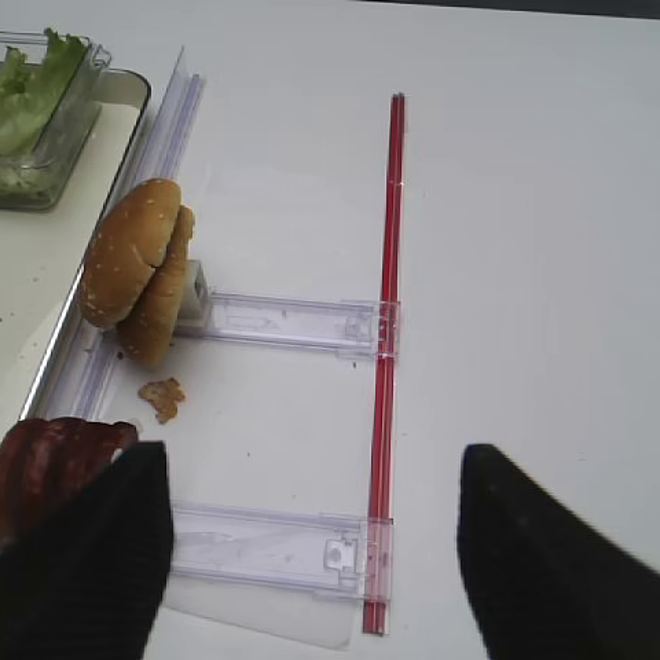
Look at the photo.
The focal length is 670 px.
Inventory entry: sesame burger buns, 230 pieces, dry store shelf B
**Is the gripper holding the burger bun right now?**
No, it isn't.

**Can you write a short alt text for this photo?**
A sesame bun leans beside a tray on a white surface, with lettuce in a clear container and thin red rods nearby.

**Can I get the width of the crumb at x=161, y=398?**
2.0 centimetres.

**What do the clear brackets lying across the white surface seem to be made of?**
They seem to be made of clear plastic.

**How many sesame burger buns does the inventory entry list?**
The entry lists 230 pieces.

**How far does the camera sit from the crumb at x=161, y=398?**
37.3 centimetres.

